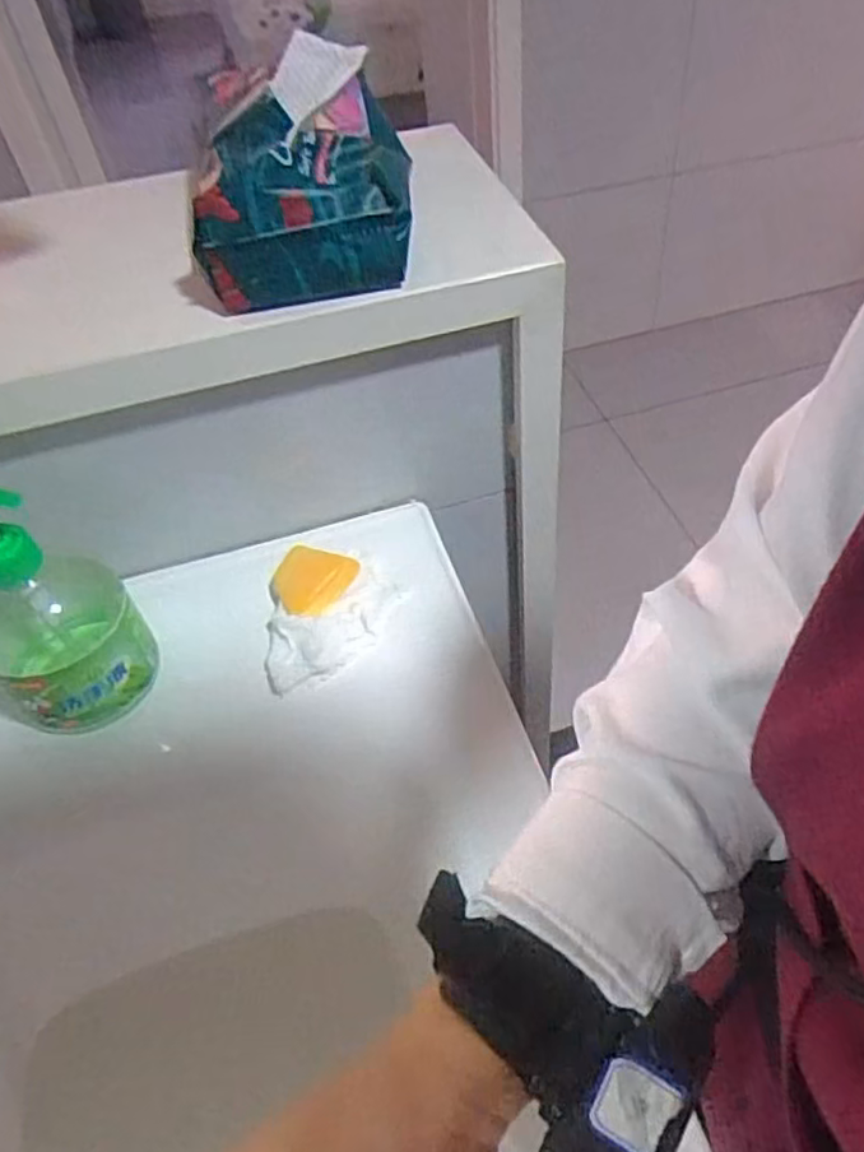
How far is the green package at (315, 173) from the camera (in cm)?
47.8
